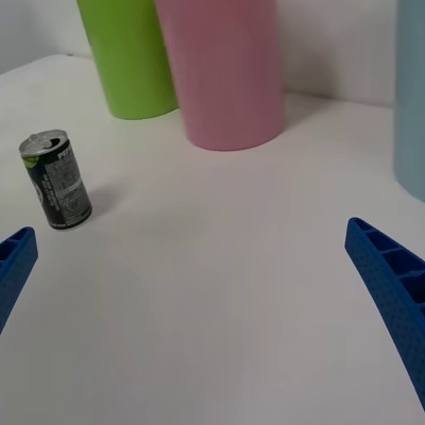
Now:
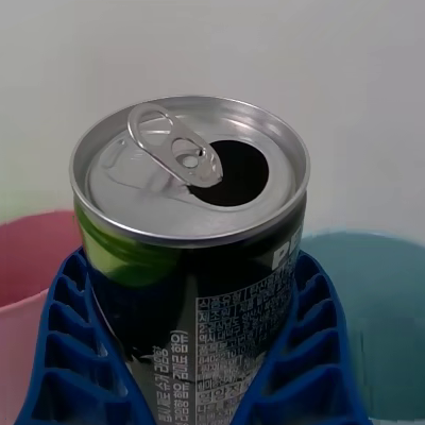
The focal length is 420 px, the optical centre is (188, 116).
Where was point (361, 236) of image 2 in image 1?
out of view
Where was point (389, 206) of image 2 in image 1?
out of view
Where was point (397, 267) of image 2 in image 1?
out of view
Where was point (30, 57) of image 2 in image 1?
out of view
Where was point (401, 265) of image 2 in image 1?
out of view
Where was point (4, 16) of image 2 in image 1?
out of view
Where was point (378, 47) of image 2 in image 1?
out of view
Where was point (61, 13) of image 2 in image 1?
out of view
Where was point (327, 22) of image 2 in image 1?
out of view
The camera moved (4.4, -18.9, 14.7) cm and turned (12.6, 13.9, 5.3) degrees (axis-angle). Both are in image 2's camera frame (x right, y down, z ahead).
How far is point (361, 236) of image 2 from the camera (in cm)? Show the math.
Match in image 1: out of view, so can't triangulate
Depth by eye ≈ 33.7 cm
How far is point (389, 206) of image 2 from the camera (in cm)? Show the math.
Match in image 1: out of view, so can't triangulate
Depth by eye ≈ 38.4 cm
